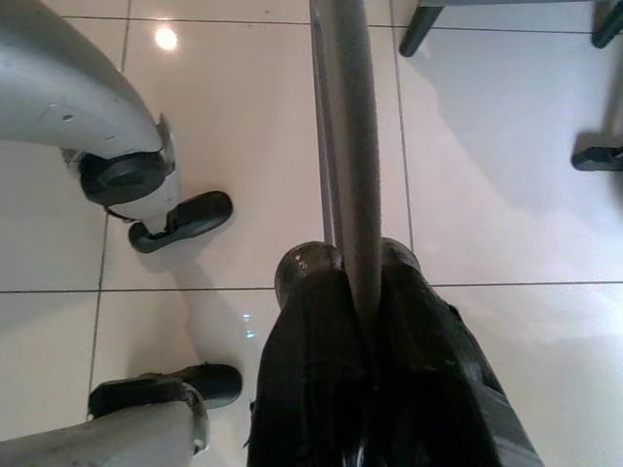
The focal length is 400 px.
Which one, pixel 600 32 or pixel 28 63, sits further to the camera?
pixel 600 32

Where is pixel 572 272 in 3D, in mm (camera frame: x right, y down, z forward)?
(461, 81, 698)

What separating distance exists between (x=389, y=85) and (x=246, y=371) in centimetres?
56.9

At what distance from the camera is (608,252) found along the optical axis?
2.319 ft

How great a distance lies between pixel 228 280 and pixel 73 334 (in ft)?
0.855

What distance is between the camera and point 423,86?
74.7cm

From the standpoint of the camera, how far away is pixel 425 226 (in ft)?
2.307

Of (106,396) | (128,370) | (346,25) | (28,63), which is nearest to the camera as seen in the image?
(346,25)

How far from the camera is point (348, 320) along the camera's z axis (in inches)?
2.54

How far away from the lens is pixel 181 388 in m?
0.380

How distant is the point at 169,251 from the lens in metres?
0.671

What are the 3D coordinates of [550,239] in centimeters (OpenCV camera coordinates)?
(42.7, 2.3, 70.7)

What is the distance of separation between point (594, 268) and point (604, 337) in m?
0.119

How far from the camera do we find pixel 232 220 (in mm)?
684

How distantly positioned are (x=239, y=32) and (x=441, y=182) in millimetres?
469

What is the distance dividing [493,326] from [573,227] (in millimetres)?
238

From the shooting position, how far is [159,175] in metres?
0.370

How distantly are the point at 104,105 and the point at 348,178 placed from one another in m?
0.241

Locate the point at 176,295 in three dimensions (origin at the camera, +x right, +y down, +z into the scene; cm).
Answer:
(-22.6, 11.4, 66.2)

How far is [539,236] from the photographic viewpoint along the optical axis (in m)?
0.707

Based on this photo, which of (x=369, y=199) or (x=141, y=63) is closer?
(x=369, y=199)

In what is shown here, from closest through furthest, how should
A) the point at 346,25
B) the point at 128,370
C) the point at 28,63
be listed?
the point at 346,25, the point at 28,63, the point at 128,370

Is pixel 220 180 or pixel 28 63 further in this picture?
pixel 220 180
